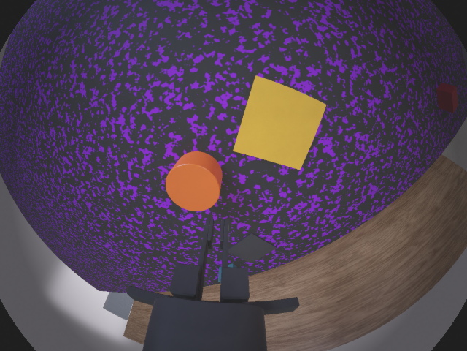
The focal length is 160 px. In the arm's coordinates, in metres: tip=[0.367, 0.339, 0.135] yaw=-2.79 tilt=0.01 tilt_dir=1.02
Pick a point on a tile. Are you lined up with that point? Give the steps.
Tile: at (279, 123)
Going straight down, the gripper lands at: (223, 174)
Error right in the picture ~ 0.058 m
Error up in the picture ~ 0.063 m
Picture right, in the arm's axes = (cos(yaw), sin(yaw)) = (cos(-2.79), sin(-2.79)) = (-0.939, -0.344)
Picture up, in the arm's axes = (-sin(yaw), cos(yaw)) = (0.344, -0.939)
Move = error right * picture right + error up * picture up = 0.058 * (-0.939, -0.344) + 0.063 * (0.344, -0.939) = (-0.033, -0.079) m
Target = tip + move = (0.367, 0.339) + (-0.033, -0.079) = (0.334, 0.260) m
Length of the move = sqrt((-0.033)**2 + (-0.079)**2) = 0.086 m
Lined up (within 0.02 m)? 0.086 >= 0.02, so no
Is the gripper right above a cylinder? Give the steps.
Cylinder: at (195, 181)
Going straight down, the gripper lands at: (223, 174)
Error right in the picture ~ -0.026 m
Error up in the picture ~ 0.010 m (measured in the arm's xy plane; from this camera angle, the point appears below the landing spot)
Picture right, in the arm's axes = (cos(yaw), sin(yaw)) = (cos(-2.79), sin(-2.79)) = (-0.939, -0.344)
Picture up, in the arm's axes = (-sin(yaw), cos(yaw)) = (0.344, -0.939)
Move = error right * picture right + error up * picture up = -0.026 * (-0.939, -0.344) + 0.010 * (0.344, -0.939) = (0.028, 0.000) m
Target = tip + move = (0.367, 0.339) + (0.028, 0.000) = (0.395, 0.339) m
Length of the move = sqrt(0.028**2 + 0.000**2) = 0.028 m
Lined up (within 0.02 m)? 0.028 >= 0.02, so no
